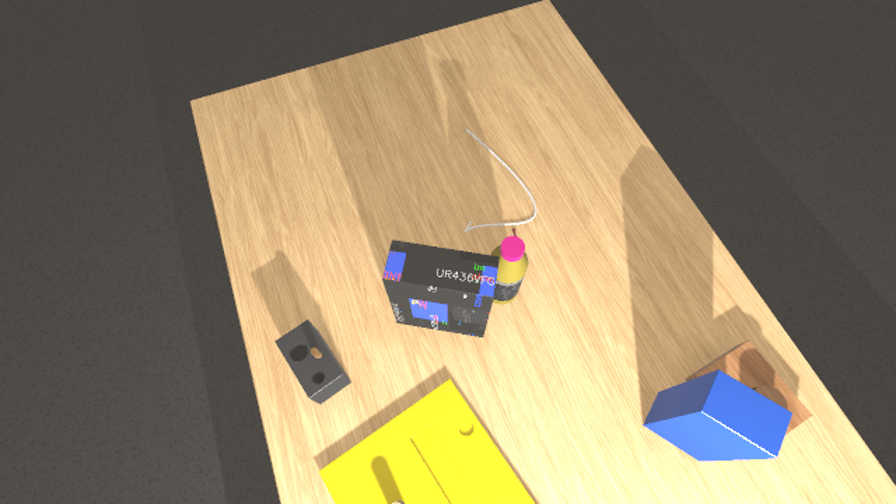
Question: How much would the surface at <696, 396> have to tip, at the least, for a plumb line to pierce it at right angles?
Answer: 90 deg

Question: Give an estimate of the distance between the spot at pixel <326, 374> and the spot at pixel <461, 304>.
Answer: 7.8 in

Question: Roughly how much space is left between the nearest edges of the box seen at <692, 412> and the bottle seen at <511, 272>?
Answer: 9.2 in

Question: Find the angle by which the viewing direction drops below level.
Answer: 65 deg

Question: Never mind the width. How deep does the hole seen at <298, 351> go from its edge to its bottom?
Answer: 0.5 in

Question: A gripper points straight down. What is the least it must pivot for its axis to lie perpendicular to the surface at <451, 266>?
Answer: 0 deg

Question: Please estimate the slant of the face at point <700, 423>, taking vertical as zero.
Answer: 0 deg

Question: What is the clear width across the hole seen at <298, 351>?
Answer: 1.0 in

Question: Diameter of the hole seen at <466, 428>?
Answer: 0.8 in

